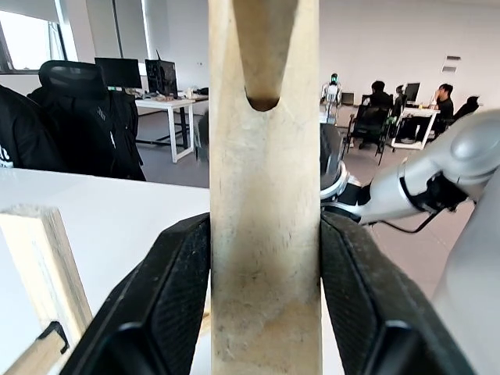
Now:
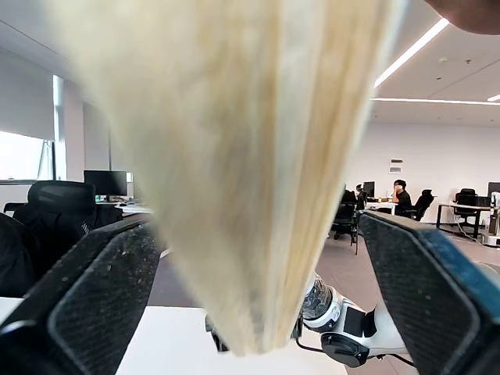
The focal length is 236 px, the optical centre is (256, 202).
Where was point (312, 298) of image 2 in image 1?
hidden
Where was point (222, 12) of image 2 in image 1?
out of view
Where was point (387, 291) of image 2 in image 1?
on the gripper
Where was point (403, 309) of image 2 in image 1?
on the gripper
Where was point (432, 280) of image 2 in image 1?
on the gripper
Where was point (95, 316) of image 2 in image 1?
on the gripper
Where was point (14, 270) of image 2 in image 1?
[41, 149]
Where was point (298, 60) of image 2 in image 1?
out of view
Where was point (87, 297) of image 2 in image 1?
on the gripper
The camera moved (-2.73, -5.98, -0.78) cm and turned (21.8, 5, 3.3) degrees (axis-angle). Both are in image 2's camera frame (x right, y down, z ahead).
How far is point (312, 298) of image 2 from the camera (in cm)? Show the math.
Match in image 1: hidden, so can't triangulate
Depth ≈ 34.2 cm
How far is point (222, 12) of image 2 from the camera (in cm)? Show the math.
Match in image 1: out of view, so can't triangulate
Depth ≈ 4.9 cm
